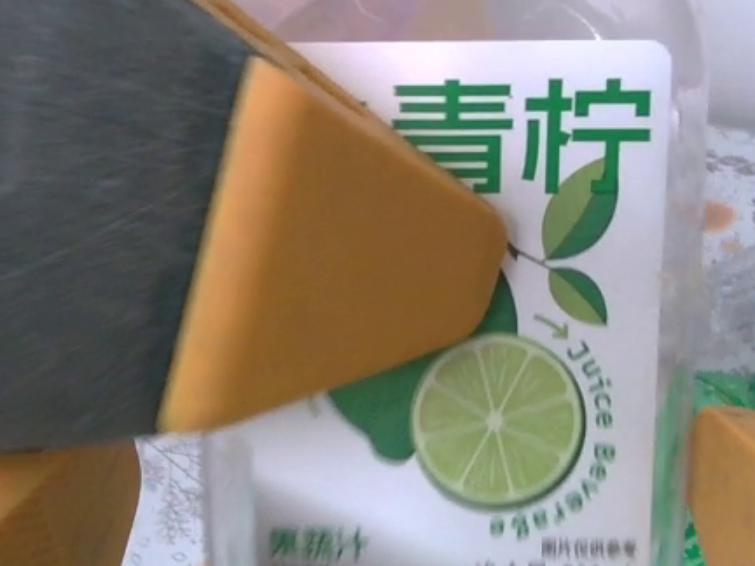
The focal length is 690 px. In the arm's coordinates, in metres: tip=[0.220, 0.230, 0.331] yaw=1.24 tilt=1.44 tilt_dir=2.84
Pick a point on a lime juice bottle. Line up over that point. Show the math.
Lime juice bottle: pixel (546, 299)
Spot straight below the gripper: (411, 443)
Error right in the picture ≈ 0.022 m
Error up in the picture ≈ 0.004 m
Picture right, in the arm's axes = (cos(yaw), sin(yaw)) = (cos(1.24), sin(1.24)) = (0.325, 0.946)
Picture up, in the arm's axes = (-sin(yaw), cos(yaw)) = (-0.946, 0.325)
Move = error right × picture right + error up × picture up = 0.022 × (0.325, 0.946) + 0.004 × (-0.946, 0.325) = (0.003, 0.022) m
Target = tip + move = (0.220, 0.230) + (0.003, 0.022) = (0.223, 0.252) m
Distance to move = √(0.003² + 0.022²) = 0.022 m
Lined up already (within 0.02 m)? 0.022 ≥ 0.02, so no
